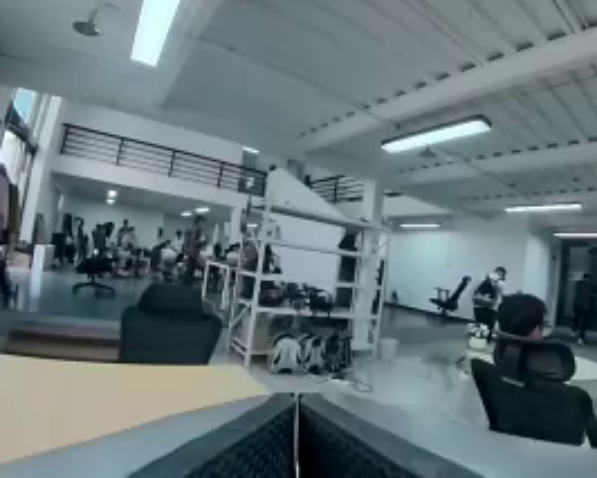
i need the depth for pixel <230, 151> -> About 542.5 cm
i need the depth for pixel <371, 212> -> About 476.0 cm
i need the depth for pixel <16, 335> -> About 266.2 cm
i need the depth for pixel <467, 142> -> About 367.2 cm
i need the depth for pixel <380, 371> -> About 392.8 cm
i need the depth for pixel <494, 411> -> About 116.2 cm
